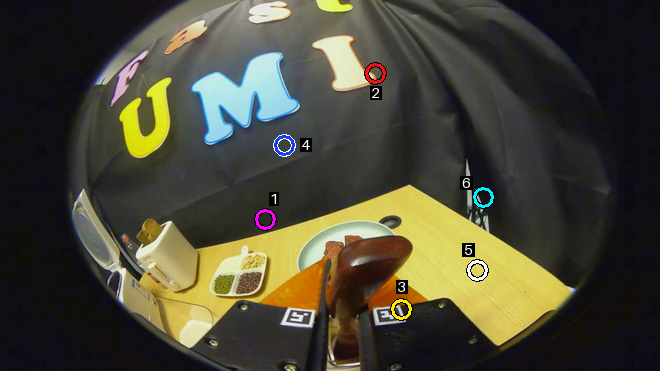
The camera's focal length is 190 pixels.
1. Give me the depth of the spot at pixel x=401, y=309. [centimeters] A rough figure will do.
6 cm
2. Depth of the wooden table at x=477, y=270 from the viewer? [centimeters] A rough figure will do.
19 cm
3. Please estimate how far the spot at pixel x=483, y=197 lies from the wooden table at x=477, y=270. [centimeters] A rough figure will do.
55 cm
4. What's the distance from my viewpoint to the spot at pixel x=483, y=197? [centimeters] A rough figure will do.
56 cm
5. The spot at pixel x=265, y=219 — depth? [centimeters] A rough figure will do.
60 cm
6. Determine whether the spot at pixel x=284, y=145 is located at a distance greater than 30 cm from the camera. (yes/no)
yes
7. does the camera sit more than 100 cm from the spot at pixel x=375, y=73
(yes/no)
no
